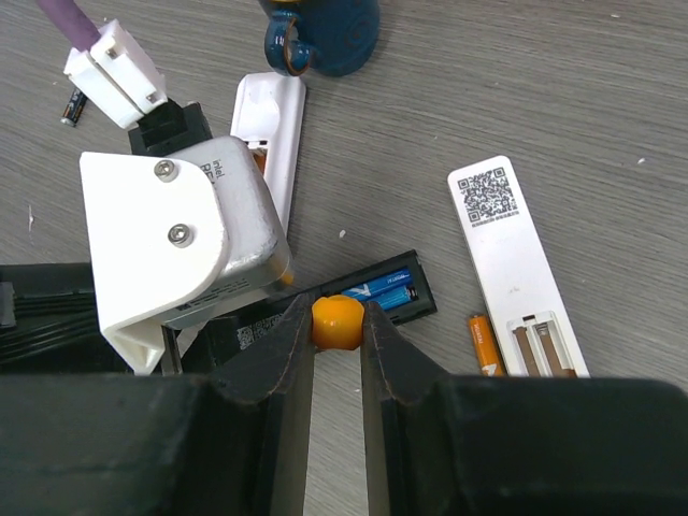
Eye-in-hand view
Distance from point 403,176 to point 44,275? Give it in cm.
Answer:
19.5
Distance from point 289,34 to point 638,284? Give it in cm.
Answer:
22.8
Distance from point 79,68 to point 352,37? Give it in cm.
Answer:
19.0
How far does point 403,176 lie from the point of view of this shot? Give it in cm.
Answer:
26.6
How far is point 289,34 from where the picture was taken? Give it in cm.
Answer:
22.7
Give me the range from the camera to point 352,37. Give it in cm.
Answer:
25.2
